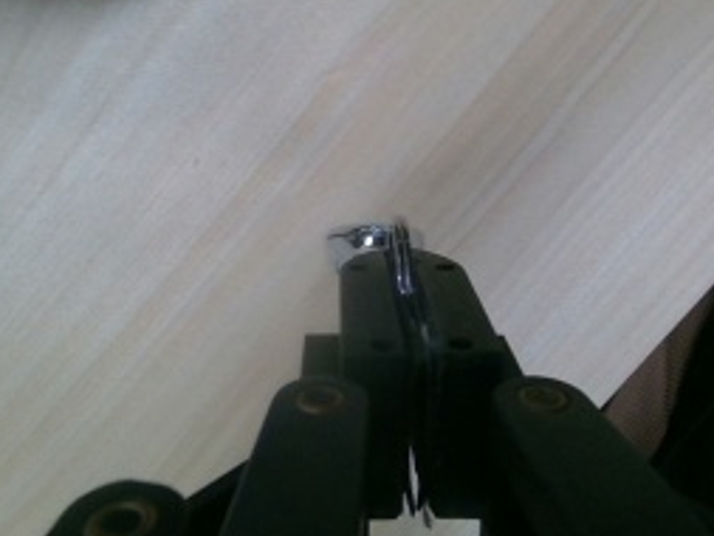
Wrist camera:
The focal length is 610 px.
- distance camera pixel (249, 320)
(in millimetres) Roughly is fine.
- 197 millimetres.
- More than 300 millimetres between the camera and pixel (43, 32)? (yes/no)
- No.
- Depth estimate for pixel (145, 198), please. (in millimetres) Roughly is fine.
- 184 millimetres.
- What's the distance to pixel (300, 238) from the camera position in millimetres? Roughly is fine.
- 194 millimetres.
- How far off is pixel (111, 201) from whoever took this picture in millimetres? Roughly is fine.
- 183 millimetres.
